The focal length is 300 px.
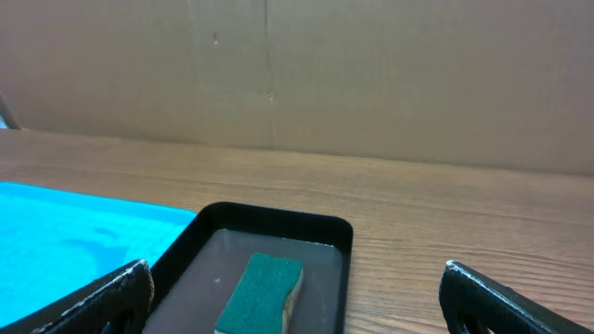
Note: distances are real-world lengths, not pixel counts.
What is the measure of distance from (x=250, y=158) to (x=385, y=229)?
0.316 meters

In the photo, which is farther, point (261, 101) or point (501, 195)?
point (261, 101)

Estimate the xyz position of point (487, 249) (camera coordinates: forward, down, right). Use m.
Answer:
(0.370, 0.104, 0.240)

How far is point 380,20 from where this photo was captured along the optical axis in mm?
499

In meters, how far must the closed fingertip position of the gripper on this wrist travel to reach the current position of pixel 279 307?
0.188

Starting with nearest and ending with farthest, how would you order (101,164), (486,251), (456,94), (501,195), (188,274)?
(188,274) → (486,251) → (501,195) → (456,94) → (101,164)

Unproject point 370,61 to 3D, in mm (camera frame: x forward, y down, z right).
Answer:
(533, -185, 136)

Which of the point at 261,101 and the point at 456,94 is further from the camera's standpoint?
the point at 261,101

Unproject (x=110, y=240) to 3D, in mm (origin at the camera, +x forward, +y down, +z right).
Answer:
(378, 95, -232)

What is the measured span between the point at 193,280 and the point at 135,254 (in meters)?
0.089

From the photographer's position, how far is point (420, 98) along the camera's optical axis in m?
0.547

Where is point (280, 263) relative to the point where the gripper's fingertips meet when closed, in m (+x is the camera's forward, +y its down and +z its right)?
(0.211, 0.065, -0.014)

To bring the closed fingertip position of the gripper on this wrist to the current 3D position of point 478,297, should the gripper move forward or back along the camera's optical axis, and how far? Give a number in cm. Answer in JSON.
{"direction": "back", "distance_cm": 1.9}

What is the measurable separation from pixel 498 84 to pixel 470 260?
1.081 ft

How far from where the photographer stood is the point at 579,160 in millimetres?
547

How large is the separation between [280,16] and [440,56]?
0.927 feet

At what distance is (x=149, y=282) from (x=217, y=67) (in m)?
0.556

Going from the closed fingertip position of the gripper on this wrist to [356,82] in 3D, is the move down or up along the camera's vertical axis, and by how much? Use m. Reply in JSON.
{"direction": "up", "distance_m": 0.189}

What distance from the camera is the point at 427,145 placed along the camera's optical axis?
586mm

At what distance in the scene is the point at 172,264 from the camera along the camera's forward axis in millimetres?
316

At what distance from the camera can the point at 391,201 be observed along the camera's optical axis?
0.469 metres

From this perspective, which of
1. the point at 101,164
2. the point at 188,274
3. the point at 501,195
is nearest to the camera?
the point at 188,274

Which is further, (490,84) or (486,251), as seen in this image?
(490,84)

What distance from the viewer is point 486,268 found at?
342mm

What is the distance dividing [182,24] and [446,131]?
538 mm

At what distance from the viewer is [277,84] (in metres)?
0.584

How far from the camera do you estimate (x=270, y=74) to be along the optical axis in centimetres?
57.8
